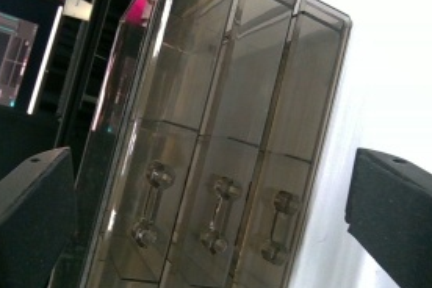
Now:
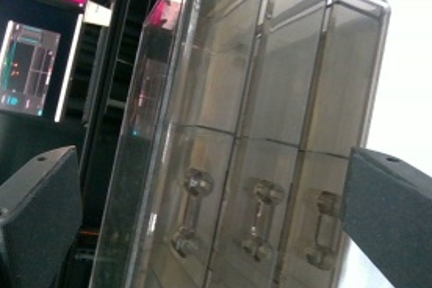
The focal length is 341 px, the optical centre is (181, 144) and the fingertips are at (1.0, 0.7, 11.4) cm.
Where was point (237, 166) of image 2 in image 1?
[199, 162]
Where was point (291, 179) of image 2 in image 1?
[251, 177]
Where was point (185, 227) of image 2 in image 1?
[145, 217]
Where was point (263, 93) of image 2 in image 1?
[229, 94]
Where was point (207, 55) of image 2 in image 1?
[179, 54]
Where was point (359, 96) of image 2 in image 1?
[319, 102]
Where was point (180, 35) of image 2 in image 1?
[151, 33]
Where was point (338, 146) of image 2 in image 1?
[297, 148]
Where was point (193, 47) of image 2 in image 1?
[164, 46]
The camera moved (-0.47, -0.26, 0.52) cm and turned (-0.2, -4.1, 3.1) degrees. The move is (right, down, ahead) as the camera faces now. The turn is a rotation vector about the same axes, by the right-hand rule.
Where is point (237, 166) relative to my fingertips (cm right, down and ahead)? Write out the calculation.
Same point in image 1: (199, 162)
Lens distortion: small
Without the rotation = (199, 162) rotated by (0.2, 4.1, -3.1) degrees = (225, 159)
Parallax in x = 225 − 237 = -12 px
Pixels from centre = 225 − 181 = 44 px
Depth = (focal length × move right − pixels from centre × move ahead) ÷ parallax = (341 × (-0.47) − 44 × 0.52) ÷ (-12) = (-160.27 − 22.88) ÷ (-12) = -183.15 ÷ (-12) = 15.3 cm
Right of the camera = (x − centre x) × depth ÷ focal length = (237 − 181) × 15.3 ÷ 341 = 2.5 cm
Down from the camera = (y − centre y) × depth ÷ focal length = (166 − 144) × 15.3 ÷ 341 = 1.0 cm
Offset = (right, down, depth) − fingertips = (2.5, 1.0, 15.3) − (1.0, 0.7, 11.4) = (1.5, 0.3, 3.9) cm
Between the fingers? no
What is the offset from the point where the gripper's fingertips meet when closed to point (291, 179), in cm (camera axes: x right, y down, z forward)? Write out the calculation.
Same point in image 1: (251, 177)
Lens distortion: small, but the point shifts too little to triangulate reliably
Estimated depth ≈ 15.9 cm
Right of the camera = (x − centre x) × depth ÷ focal length = (291 − 181) × 15.9 ÷ 341 = 5.1 cm
Down from the camera = (y − centre y) × depth ÷ focal length = (179 − 144) × 15.9 ÷ 341 = 1.6 cm
Offset = (right, down, depth) − fingertips = (5.1, 1.6, 15.9) − (1.0, 0.7, 11.4) = (4.1, 0.9, 4.5) cm
Between the fingers? no
